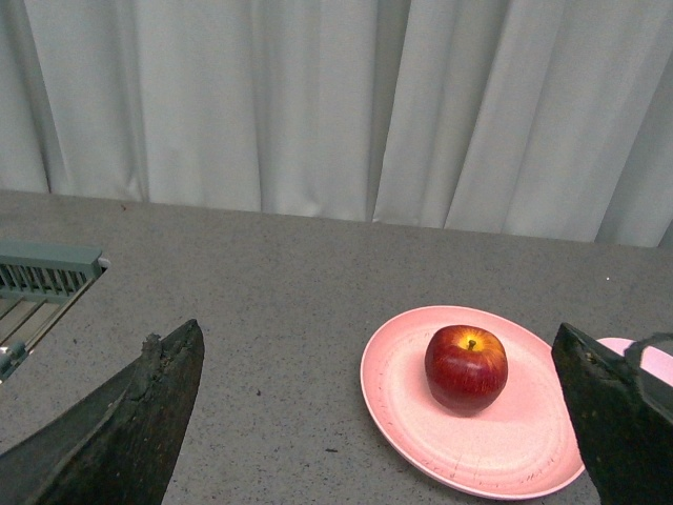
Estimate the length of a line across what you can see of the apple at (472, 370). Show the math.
Actual span ≈ 7.4 cm
Opposite edges: (425, 370), (507, 370)
Span in the image = 507 − 425 = 82 px
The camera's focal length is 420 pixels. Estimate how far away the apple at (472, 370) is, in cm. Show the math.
Depth = focal length × actual span ÷ span in the image = 420 × 7.4 ÷ 82 = 37.9 cm
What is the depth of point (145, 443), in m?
0.075
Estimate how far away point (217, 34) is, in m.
0.606
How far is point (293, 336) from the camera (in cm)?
50.0
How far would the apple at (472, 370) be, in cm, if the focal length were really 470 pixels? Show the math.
Depth = focal length × actual span ÷ span in the image = 470 × 7.4 ÷ 82 = 42.4 cm
